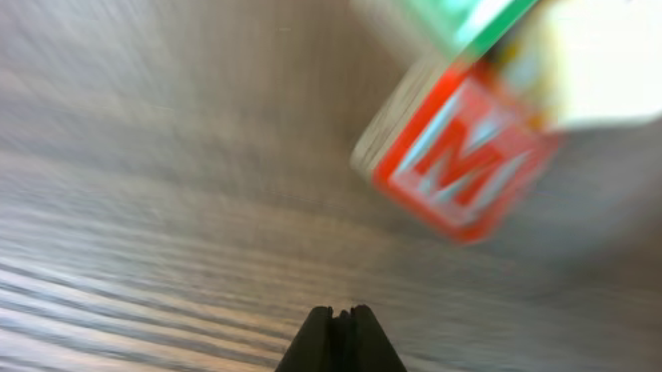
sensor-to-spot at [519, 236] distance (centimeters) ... 13.4
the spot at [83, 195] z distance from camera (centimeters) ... 12.0
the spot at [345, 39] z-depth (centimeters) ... 11.8
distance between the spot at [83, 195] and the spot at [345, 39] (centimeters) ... 8.3
